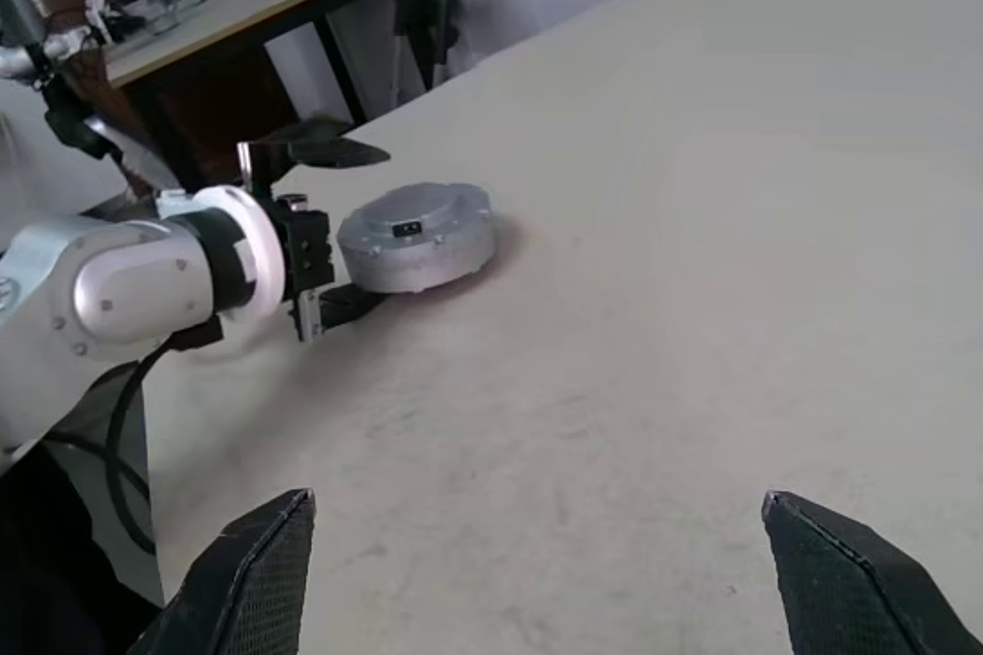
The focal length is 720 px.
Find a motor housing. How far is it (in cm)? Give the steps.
Pixel: (418, 240)
Edges: (344, 262), (492, 212)
Span in the image = √((492 − 344)² + (262 − 212)²) = 156 px
Physical span ≈ 8.4 cm
Distance = focal length × physical span ÷ span in the image = 720 × 8.4 ÷ 156 = 38.8 cm
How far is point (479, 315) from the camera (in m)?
0.37
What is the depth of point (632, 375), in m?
0.30
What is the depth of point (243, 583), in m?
0.08
